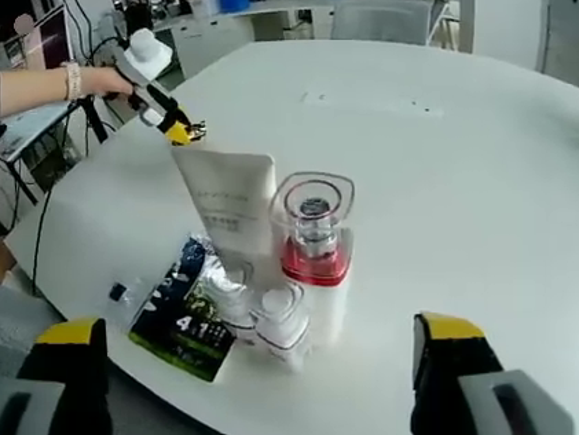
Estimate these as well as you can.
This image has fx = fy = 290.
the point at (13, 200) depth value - 113.2 centimeters
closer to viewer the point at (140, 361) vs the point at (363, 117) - The point at (140, 361)
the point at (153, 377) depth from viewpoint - 22.5 centimeters
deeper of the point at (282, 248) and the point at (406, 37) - The point at (406, 37)
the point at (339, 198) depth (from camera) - 13.6 centimeters
